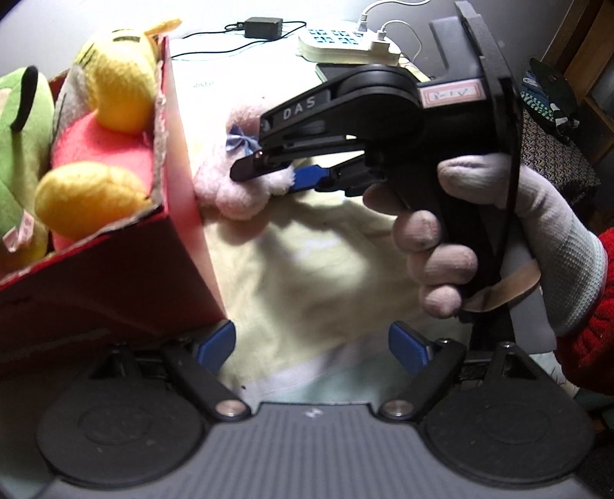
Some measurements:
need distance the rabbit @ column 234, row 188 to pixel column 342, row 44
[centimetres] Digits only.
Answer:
33.7
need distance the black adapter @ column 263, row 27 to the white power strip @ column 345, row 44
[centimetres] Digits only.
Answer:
16.3
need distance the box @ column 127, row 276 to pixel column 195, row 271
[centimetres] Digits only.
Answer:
3.1
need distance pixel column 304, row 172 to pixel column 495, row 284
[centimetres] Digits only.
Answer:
16.3
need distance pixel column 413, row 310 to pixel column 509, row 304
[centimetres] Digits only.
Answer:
9.6
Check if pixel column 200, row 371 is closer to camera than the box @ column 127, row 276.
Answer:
Yes.
